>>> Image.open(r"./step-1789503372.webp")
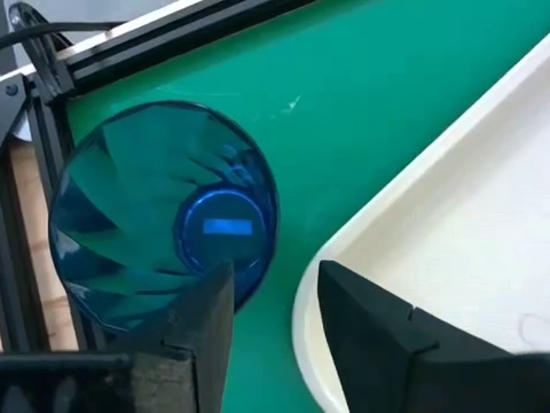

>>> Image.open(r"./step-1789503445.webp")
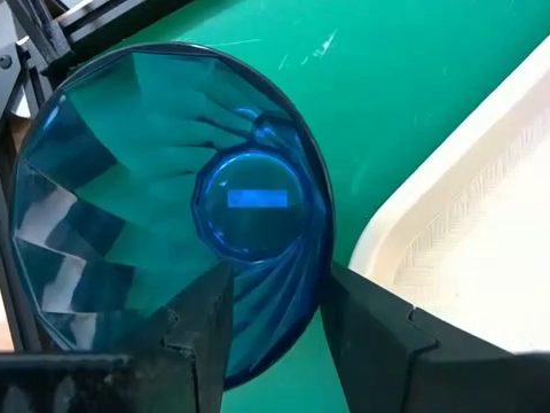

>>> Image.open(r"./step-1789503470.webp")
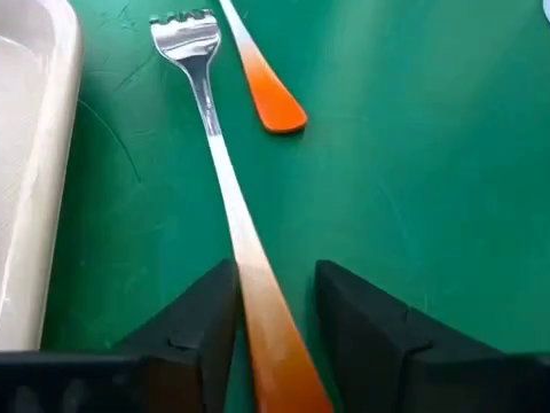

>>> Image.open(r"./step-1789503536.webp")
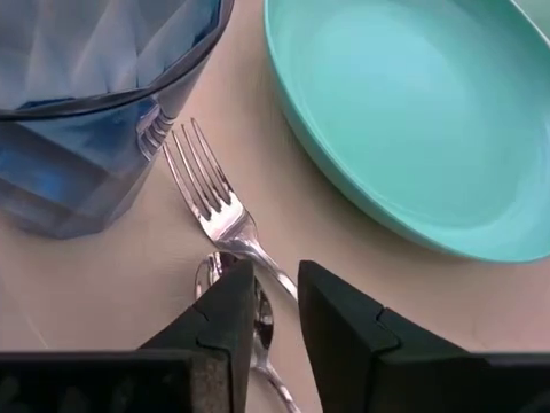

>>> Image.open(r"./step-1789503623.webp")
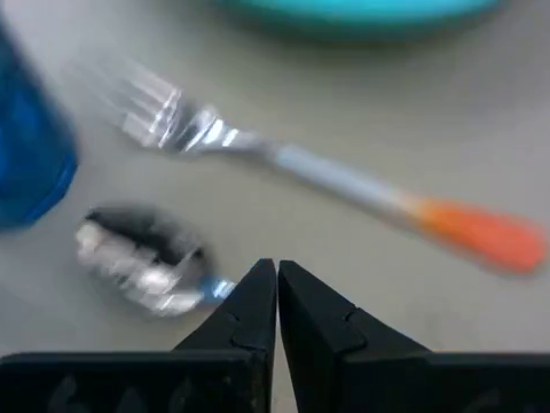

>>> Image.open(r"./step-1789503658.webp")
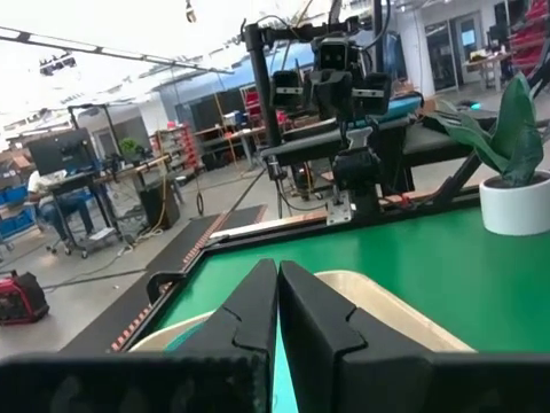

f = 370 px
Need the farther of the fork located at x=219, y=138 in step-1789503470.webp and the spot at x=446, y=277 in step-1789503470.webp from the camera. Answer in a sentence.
The fork located at x=219, y=138 in step-1789503470.webp sits farther back.
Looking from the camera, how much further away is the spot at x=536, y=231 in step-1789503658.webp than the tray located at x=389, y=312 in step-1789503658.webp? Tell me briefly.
Close to 12.8 centimetres.
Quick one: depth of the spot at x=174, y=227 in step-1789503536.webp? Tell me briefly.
16.8 centimetres or so.
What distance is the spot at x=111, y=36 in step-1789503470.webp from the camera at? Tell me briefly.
Somewhere near 17.0 centimetres.
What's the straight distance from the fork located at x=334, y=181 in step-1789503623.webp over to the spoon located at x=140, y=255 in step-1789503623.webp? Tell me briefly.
Approximately 8.3 centimetres.
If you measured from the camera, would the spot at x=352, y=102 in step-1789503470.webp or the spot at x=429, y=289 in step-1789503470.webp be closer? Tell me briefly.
The spot at x=429, y=289 in step-1789503470.webp, I think.
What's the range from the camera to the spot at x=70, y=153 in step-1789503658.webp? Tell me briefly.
Roughly 419.8 centimetres from the viewpoint.
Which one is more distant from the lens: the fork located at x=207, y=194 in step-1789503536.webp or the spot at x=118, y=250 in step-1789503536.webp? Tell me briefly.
The fork located at x=207, y=194 in step-1789503536.webp, I'd say.
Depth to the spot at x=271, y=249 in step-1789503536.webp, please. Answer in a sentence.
I'd say 18.8 centimetres.
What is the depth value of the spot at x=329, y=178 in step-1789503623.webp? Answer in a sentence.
It's about 15.8 centimetres away.
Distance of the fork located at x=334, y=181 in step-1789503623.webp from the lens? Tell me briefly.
Maybe 15.7 centimetres.
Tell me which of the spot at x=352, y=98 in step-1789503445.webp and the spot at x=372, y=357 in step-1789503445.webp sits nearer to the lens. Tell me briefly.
Closer: the spot at x=372, y=357 in step-1789503445.webp
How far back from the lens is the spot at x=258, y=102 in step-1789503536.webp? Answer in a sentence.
The camera is 21.8 centimetres from the spot at x=258, y=102 in step-1789503536.webp.
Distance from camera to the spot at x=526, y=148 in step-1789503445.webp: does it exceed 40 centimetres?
no
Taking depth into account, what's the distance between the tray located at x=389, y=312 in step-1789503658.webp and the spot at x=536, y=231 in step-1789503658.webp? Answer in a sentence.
My estimate is 29.9 centimetres.
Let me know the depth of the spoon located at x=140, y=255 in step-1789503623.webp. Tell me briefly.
Maybe 13.3 centimetres.
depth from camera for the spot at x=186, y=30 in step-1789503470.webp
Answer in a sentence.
The camera is 16.6 centimetres from the spot at x=186, y=30 in step-1789503470.webp.
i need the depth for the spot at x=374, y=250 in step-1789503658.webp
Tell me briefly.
Roughly 68.3 centimetres.
